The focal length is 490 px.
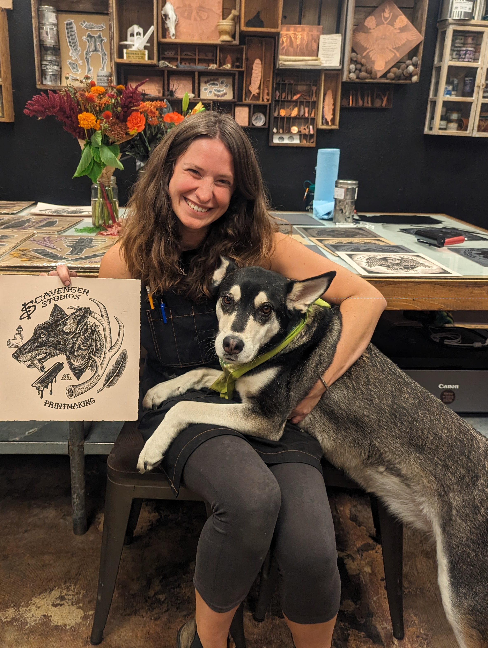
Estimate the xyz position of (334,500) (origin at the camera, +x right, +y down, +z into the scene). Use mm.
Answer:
(442, 864, 2459)

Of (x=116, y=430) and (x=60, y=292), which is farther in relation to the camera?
(x=116, y=430)

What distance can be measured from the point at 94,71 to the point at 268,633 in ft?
11.1

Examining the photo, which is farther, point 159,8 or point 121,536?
point 159,8

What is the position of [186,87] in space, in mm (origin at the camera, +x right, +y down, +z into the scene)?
(-399, -1645, 3265)

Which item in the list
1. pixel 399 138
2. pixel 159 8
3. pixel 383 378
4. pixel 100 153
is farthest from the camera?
pixel 399 138

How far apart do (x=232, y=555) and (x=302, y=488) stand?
0.86 ft

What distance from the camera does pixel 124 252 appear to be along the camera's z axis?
1.71 meters

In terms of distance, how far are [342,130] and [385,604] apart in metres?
3.01

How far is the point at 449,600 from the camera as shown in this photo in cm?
140

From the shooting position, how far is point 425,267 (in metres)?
2.03

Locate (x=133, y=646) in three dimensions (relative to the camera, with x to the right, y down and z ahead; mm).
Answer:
(-370, 1067, 1659)

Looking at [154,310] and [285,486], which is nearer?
[285,486]

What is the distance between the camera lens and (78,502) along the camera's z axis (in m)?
2.05

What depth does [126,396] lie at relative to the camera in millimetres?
1677

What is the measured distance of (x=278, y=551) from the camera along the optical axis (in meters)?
1.33

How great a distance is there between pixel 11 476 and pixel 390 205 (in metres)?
3.21

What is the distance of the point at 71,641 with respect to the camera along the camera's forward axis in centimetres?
165

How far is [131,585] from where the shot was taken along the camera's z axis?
6.21ft

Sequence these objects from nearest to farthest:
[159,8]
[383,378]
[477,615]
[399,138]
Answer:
[477,615] < [383,378] < [159,8] < [399,138]

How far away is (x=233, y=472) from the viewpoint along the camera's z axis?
135cm

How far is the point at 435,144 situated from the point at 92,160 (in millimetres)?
2719

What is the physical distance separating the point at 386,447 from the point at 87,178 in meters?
2.95
